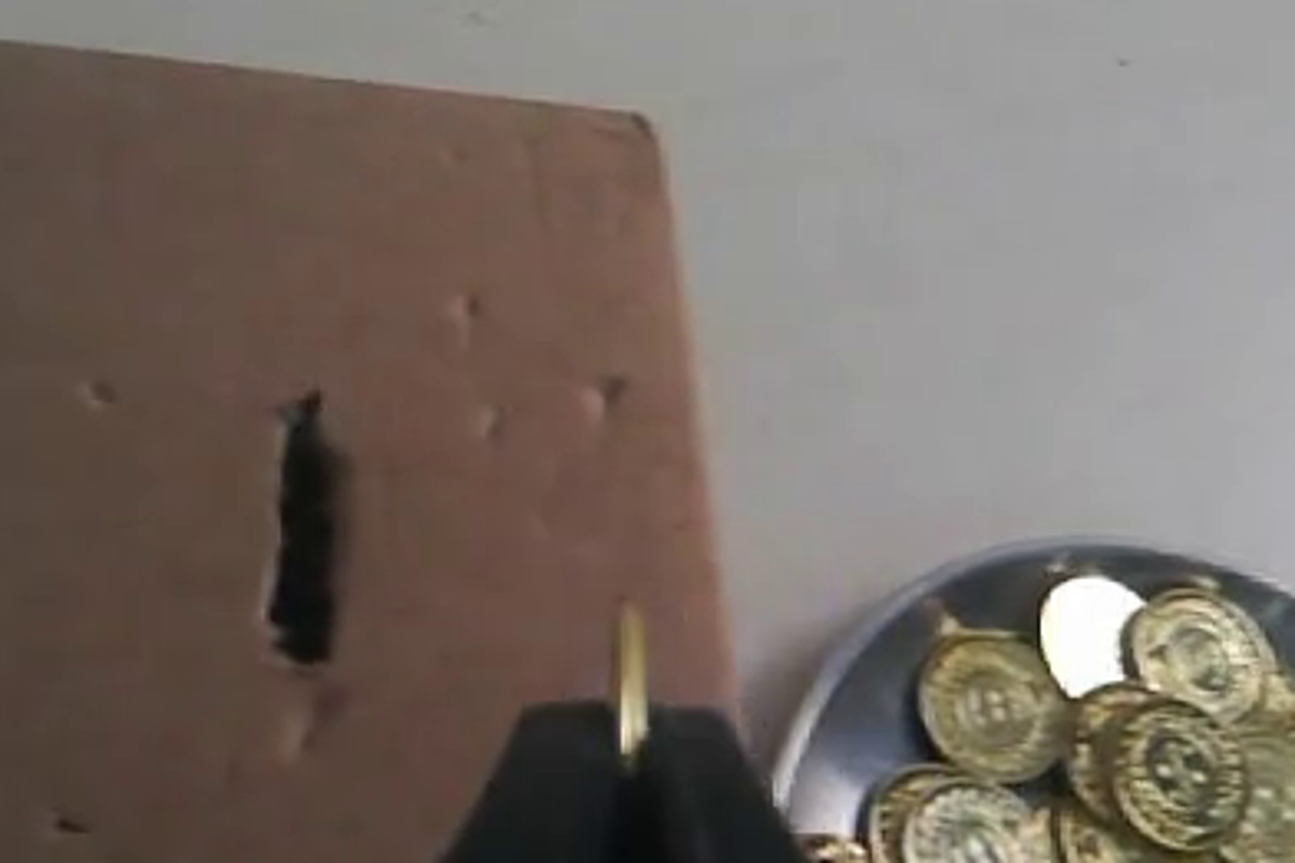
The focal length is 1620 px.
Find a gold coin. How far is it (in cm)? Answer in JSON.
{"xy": [996, 712], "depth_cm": 37.1}
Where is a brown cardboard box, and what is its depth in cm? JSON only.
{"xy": [77, 841], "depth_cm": 21.5}
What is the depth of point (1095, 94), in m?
0.508
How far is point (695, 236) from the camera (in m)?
0.440
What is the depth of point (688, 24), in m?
0.486
